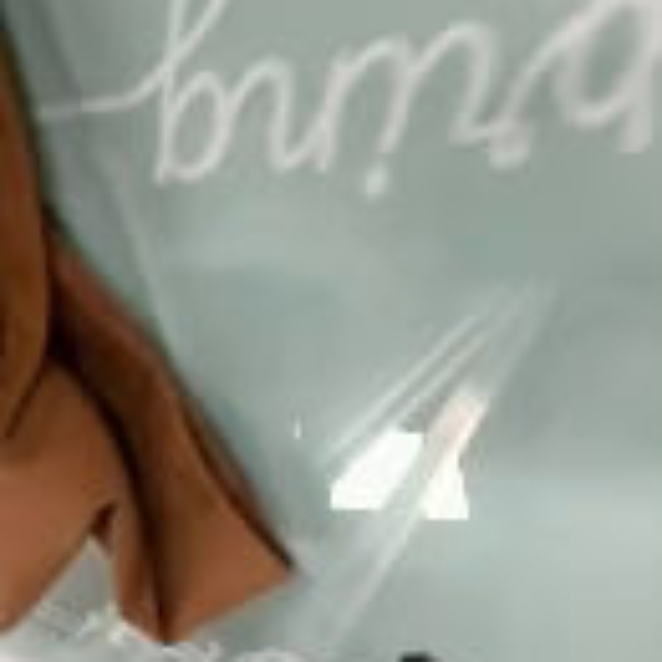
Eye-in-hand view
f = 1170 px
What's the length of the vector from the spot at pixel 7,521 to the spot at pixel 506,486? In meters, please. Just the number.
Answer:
0.112
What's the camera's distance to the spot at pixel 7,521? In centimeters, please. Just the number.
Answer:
24.7
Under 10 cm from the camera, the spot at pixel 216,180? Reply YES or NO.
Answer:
NO
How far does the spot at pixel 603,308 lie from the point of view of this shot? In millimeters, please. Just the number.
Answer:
172
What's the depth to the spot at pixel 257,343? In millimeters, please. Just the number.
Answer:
209
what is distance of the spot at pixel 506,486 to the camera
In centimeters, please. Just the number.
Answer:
19.7
